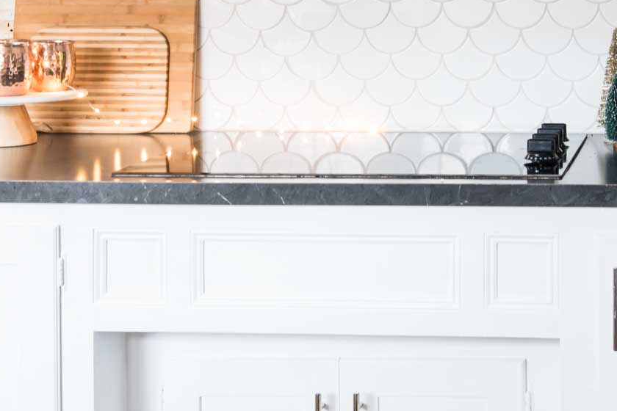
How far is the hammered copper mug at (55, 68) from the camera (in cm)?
284.4
